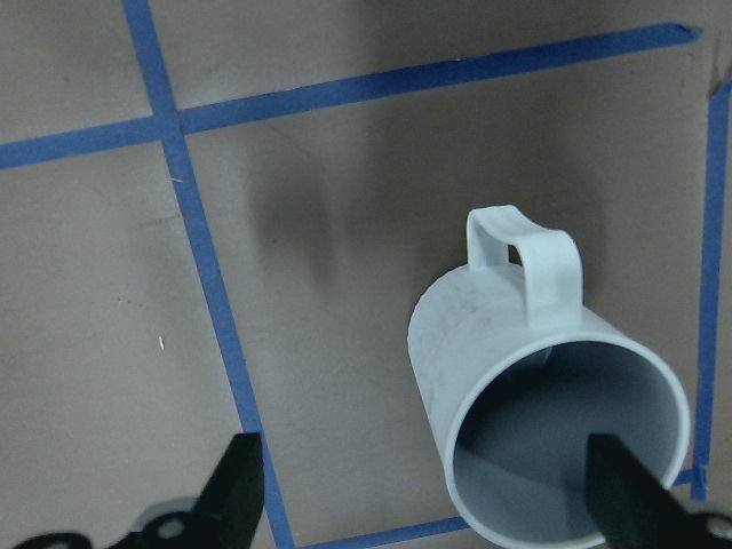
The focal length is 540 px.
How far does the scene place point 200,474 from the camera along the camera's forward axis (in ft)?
0.915

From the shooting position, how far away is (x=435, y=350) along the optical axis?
0.208m

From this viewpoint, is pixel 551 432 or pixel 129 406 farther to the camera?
pixel 129 406

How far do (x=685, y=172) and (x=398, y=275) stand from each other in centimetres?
14.0

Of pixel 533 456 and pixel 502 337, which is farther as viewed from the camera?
pixel 533 456

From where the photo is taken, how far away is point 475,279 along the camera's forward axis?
22.8cm

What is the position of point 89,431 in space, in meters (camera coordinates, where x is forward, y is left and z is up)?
(0.264, 0.142, -0.078)

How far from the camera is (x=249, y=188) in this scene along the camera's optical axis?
23.1cm

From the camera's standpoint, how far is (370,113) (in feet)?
0.737

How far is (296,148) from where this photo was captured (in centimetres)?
22.7

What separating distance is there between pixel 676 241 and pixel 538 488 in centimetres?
13.6

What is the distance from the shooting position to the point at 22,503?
0.276 m

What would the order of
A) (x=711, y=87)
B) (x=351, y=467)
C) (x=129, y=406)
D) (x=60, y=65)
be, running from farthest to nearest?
(x=351, y=467) → (x=129, y=406) → (x=711, y=87) → (x=60, y=65)

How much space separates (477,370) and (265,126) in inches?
5.18

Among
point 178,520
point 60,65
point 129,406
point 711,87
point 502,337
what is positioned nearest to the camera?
point 178,520

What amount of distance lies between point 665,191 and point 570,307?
11.7 centimetres

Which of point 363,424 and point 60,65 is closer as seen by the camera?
point 60,65

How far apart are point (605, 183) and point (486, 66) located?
0.077 metres

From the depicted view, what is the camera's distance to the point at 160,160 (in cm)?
22.4

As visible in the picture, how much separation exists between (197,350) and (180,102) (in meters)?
0.113

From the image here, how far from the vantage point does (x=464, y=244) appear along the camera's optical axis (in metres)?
0.248

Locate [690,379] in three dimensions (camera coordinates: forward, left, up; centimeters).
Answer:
(28.5, -16.8, -5.6)

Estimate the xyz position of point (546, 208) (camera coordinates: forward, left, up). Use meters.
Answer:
(0.246, -0.078, 0.030)
